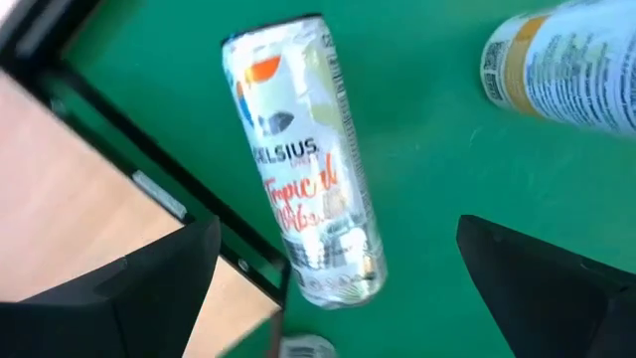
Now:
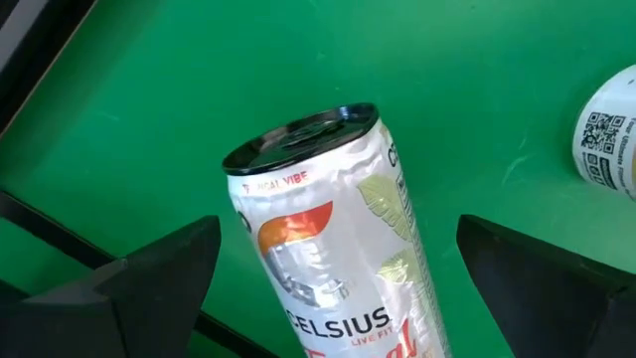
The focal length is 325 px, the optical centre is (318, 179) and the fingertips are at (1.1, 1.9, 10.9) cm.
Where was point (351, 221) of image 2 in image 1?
[292, 70]
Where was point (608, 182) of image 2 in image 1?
[497, 94]
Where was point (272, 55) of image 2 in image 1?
out of view
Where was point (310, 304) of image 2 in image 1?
[265, 134]
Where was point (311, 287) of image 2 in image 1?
[265, 119]
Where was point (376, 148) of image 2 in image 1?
[312, 30]
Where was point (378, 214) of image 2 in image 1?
[312, 71]
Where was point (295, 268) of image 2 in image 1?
[256, 105]
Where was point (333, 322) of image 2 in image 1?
[279, 147]
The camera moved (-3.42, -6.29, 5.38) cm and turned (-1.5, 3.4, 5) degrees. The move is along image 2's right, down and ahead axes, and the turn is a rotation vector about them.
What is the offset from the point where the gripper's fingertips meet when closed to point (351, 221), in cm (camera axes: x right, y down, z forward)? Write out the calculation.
In image 1: (292, 70)
Lens distortion: small
Corrected for the turn = (292, 70) rotated by (1.5, -3.4, -5) degrees = (262, 63)
Shift in y = 63 − 221 = -158 px
Pixels from centre = 63 − 179 = -116 px
Depth = (focal length × move down − pixels from centre × move ahead) / shift = (325 × (-6.29) − (-116) × 5.38) / (-158) = (-2044.25 − (-624.08)) / (-158) = -1420.17 / (-158) = 9.0 cm
Right of the camera = (x − centre x) × depth / focal length = (351 − 318) × 9.0 / 325 = 0.9 cm
Down from the camera = (y − centre y) × depth / focal length = (221 − 179) × 9.0 / 325 = 1.2 cm
Offset = (right, down, depth) − fingertips = (0.9, 1.2, 9.0) − (1.1, 1.9, 10.9) = (-0.2, -0.7, -1.9) cm
Between the fingers? maybe
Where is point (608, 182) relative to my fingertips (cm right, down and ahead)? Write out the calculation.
In image 1: (497, 94)
Lens distortion: small
Corrected for the turn = (497, 94) rotated by (1.5, -3.4, -5) degrees = (466, 73)
Shift in x = 466 − 608 = -142 px
Pixels from centre = 466 − 318 = 148 px
Depth = (focal length × move right − pixels from centre × move ahead) / shift = (325 × (-3.42) − 148 × 5.38) / (-142) = (-1111.5 − 796.24) / (-142) = -1907.74 / (-142) = 13.4 cm
Right of the camera ≈ 12.2 cm
Down from the camera ≈ 0.1 cm
Offset = (right, down, depth) − fingertips = (12.2, 0.1, 13.4) − (1.1, 1.9, 10.9) = (11.1, -1.8, 2.5) cm
Between the fingers? no
